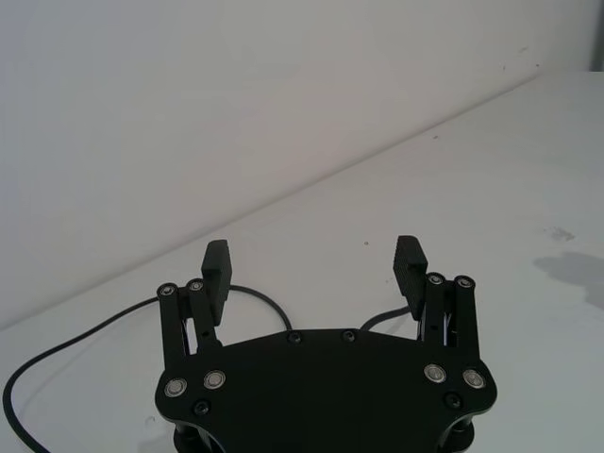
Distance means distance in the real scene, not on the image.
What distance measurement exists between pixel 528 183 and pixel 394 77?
248 mm

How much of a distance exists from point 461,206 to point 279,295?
21.2cm

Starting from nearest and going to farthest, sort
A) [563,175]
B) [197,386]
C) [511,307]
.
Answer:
1. [197,386]
2. [511,307]
3. [563,175]

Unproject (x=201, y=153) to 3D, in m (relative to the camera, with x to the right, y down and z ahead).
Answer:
(-0.113, -0.075, 0.410)

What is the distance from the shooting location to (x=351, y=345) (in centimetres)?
10.6

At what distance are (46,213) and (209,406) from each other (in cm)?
33.3

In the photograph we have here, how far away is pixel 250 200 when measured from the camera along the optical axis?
46.7 cm

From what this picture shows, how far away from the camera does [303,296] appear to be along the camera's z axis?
344 mm

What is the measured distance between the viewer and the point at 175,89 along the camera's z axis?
1.228 feet

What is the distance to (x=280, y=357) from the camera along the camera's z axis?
4.08 inches

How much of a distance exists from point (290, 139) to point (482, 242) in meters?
0.257

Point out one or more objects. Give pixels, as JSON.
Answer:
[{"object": "cable", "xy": [264, 297]}]

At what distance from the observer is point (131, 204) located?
38.3 cm

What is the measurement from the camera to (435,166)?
1.572 feet

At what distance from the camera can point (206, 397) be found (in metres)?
0.093

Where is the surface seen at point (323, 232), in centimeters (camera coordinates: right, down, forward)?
(2.2, 1.3, 42.3)

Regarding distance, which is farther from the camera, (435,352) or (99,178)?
(99,178)
